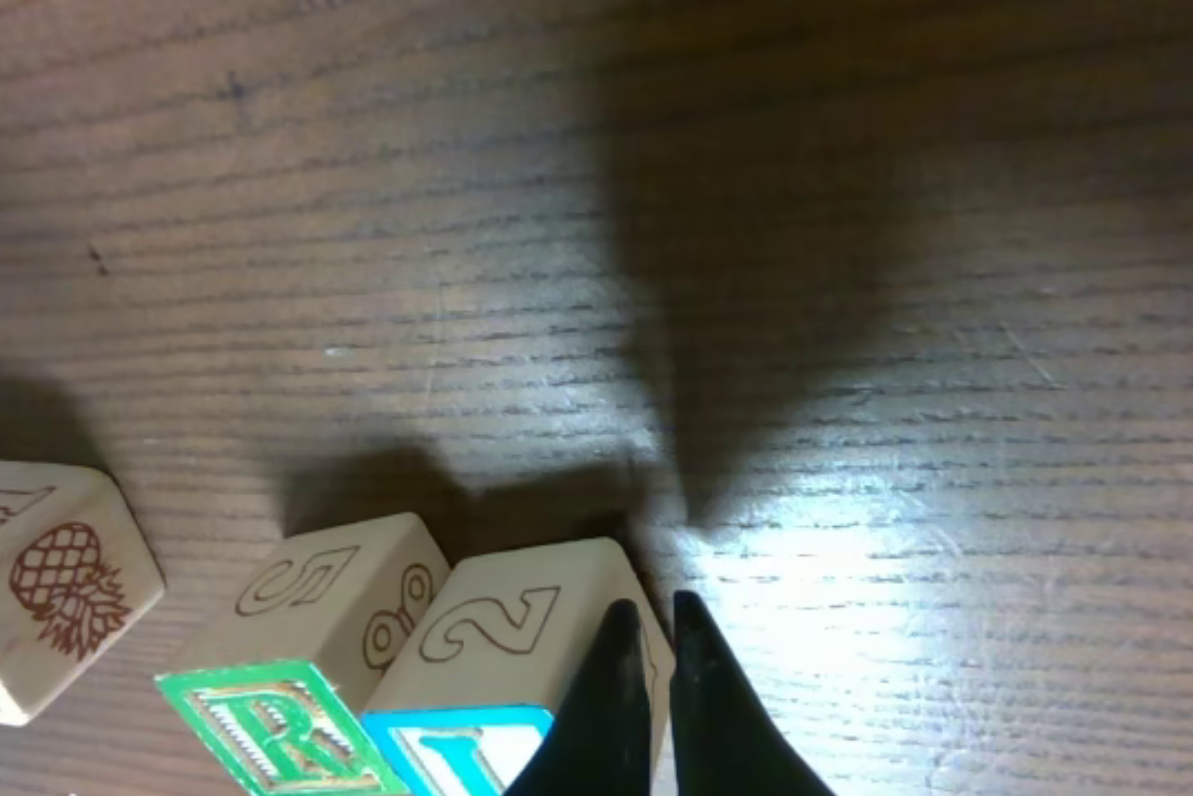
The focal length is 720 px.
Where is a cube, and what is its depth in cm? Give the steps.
Location: (47, 579)
Edges: (47, 464), (47, 703)
Span in the image = 703 - 464 = 239 px
Actual span: about 4.0 cm
Distance = focal length * actual span / span in the image = 720 * 4.0 / 239 = 12.1 cm
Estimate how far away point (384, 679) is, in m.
0.10
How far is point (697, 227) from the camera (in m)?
0.09
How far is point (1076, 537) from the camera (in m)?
0.09
